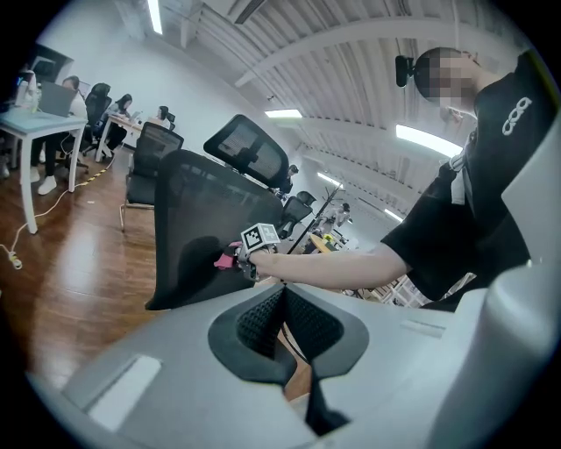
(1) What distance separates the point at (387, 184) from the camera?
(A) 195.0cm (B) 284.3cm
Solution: B
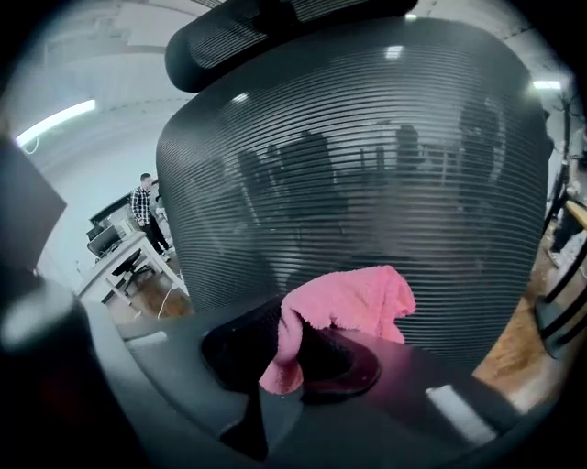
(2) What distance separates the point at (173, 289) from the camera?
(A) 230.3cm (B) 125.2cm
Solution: B
